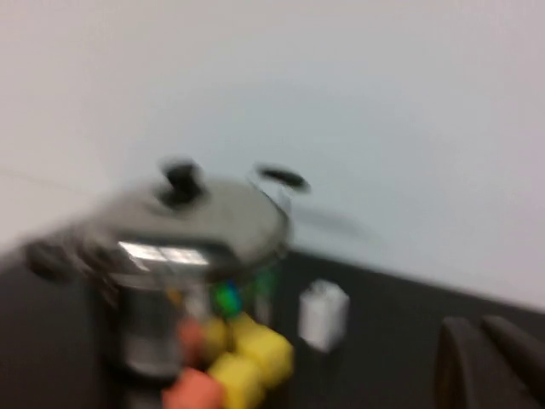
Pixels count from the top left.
| pixel x=311, y=158 distance from the pot seen at x=149, y=332 | 362 mm |
| farther from viewpoint the pot seen at x=149, y=332 vs pixel x=487, y=146 | pixel x=487, y=146 |
| Euclidean distance pixel x=495, y=267 to pixel x=393, y=268 | 135 mm |
| spatial distance pixel x=529, y=45 to pixel x=149, y=67 | 543 mm |
| nearer to lens (pixel x=311, y=158 / pixel x=529, y=45) | pixel x=529, y=45 |
